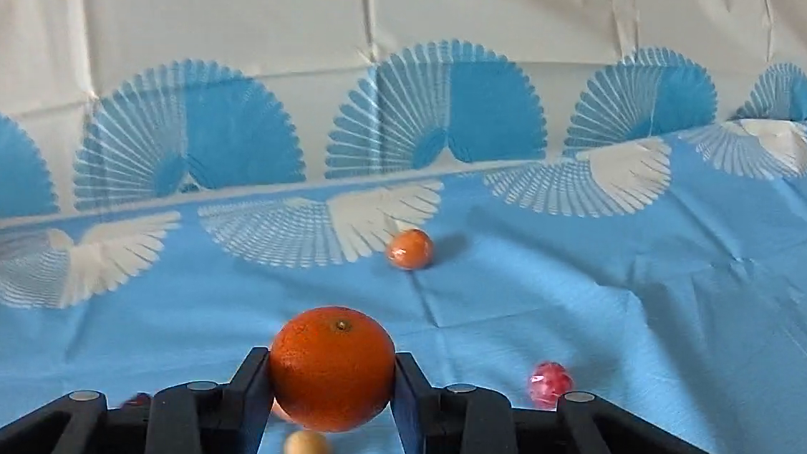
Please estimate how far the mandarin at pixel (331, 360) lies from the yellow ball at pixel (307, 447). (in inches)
8.5
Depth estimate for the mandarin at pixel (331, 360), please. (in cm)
12.5
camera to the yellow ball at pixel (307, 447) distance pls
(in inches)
12.4
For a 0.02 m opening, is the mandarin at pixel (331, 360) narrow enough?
Nope.
